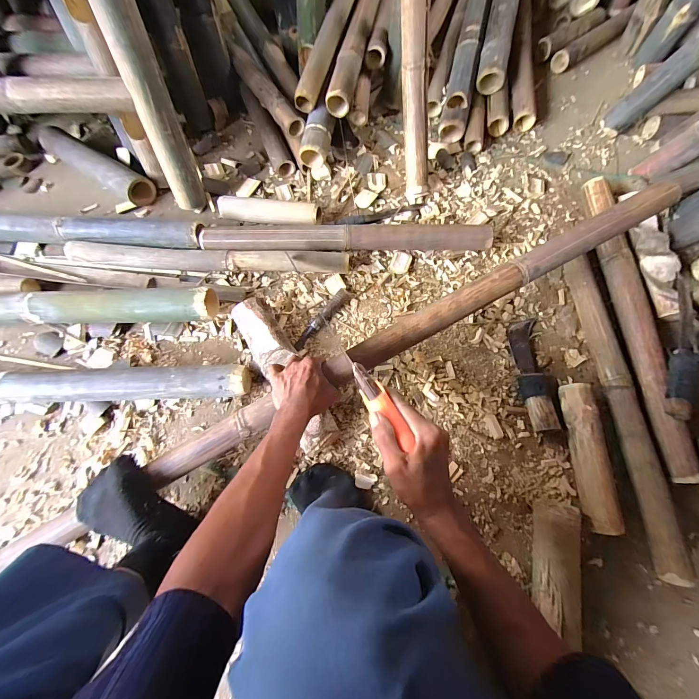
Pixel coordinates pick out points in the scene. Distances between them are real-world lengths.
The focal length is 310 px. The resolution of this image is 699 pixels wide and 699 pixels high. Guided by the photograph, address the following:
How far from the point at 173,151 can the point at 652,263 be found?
1048mm

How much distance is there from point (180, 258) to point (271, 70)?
566 mm

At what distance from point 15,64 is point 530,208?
1186 millimetres

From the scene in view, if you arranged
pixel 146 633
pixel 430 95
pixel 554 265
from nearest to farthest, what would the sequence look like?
1. pixel 146 633
2. pixel 554 265
3. pixel 430 95

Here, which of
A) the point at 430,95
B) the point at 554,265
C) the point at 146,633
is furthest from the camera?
the point at 430,95

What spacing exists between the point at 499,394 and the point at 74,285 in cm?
97.7

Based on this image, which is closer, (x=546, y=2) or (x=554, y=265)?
(x=554, y=265)

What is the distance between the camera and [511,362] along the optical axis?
25.36 inches

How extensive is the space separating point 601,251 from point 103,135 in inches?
51.71

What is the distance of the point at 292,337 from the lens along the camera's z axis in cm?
68.3

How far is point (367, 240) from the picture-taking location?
0.694 metres

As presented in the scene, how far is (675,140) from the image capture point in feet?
2.197

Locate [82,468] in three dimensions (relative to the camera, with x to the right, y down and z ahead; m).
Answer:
(-0.509, 0.226, 0.602)

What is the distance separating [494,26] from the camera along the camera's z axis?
78.5 cm

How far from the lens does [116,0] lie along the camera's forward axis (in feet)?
1.674

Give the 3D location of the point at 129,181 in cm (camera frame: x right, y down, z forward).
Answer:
(-52.8, -40.3, 74.6)

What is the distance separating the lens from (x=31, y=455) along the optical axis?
2.024ft

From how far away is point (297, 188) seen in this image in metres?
0.806

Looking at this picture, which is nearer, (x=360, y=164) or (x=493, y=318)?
(x=493, y=318)

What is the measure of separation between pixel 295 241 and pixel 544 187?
0.627 meters

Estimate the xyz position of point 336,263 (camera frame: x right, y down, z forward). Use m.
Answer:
(-0.029, -0.194, 0.698)

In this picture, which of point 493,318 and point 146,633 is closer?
point 146,633

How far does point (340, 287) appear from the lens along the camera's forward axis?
0.700 metres
